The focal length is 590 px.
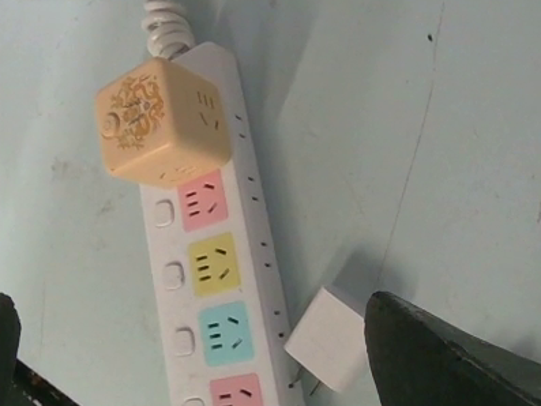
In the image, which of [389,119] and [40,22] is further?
[40,22]

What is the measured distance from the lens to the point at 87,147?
1.523ft

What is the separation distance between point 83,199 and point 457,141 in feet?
0.924

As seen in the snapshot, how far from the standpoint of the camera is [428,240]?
328 mm

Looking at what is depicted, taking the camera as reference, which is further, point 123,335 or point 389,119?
point 123,335

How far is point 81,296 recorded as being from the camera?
1.461 ft

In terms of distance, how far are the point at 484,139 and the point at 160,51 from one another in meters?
0.216

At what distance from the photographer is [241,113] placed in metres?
0.381

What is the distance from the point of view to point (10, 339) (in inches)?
5.33

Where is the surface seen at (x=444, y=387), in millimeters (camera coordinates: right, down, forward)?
(29, 32, 103)

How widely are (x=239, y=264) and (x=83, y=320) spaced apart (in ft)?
0.549

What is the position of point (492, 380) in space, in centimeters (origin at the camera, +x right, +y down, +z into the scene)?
(3.2, 2.6, 9.0)

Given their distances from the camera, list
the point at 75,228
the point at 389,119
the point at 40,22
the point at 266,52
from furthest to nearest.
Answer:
the point at 40,22 → the point at 75,228 → the point at 266,52 → the point at 389,119

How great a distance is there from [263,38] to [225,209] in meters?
0.121

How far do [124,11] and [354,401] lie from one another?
33.8 centimetres

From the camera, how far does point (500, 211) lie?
0.314 m

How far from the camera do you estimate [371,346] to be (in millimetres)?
147

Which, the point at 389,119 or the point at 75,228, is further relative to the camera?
the point at 75,228

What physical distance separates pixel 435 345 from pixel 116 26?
0.425 m

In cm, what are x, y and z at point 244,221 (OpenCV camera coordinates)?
(-1.6, 1.1, 35.0)

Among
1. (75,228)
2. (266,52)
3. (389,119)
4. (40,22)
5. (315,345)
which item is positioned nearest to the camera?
(315,345)

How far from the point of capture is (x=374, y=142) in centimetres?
35.1

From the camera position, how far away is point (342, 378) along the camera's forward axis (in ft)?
1.024
